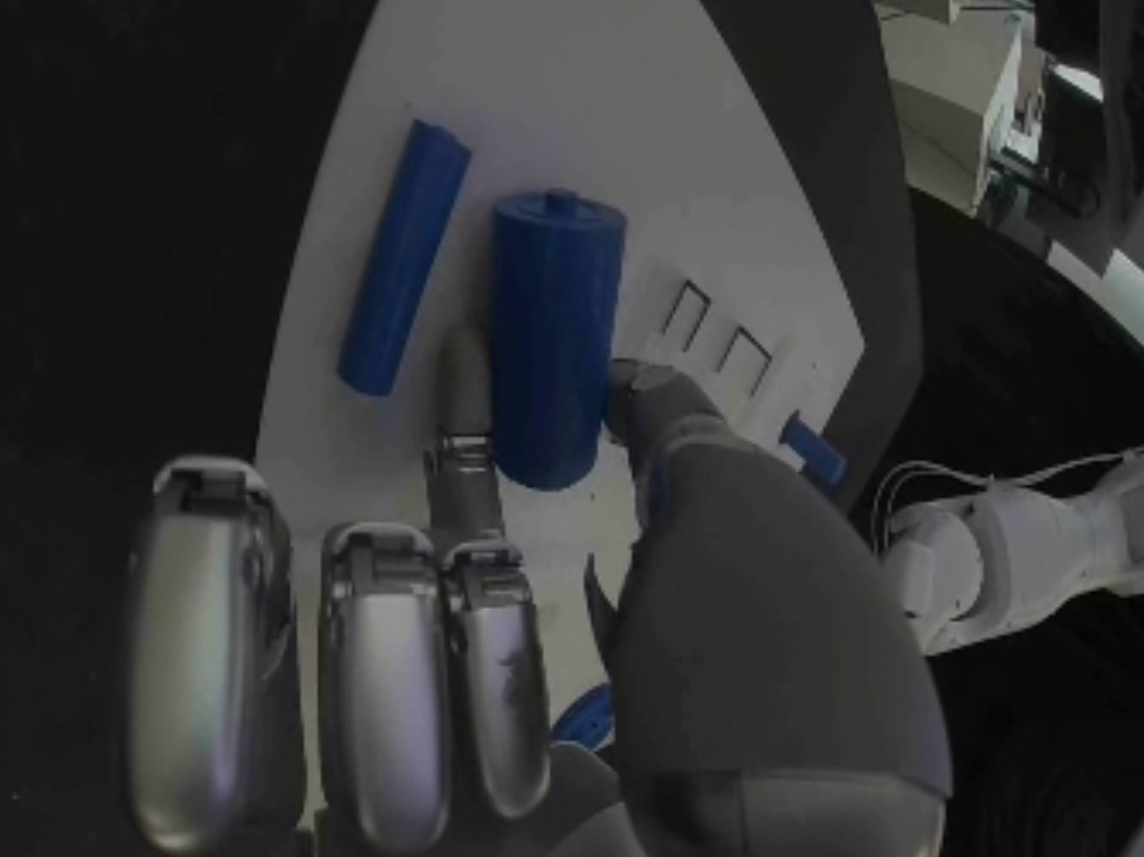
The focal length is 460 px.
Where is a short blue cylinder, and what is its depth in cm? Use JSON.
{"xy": [551, 332], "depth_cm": 10.7}
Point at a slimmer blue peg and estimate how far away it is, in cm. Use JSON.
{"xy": [408, 254], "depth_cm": 9.1}
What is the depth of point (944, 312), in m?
0.964
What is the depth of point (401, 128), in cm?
8.8
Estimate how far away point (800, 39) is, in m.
0.136
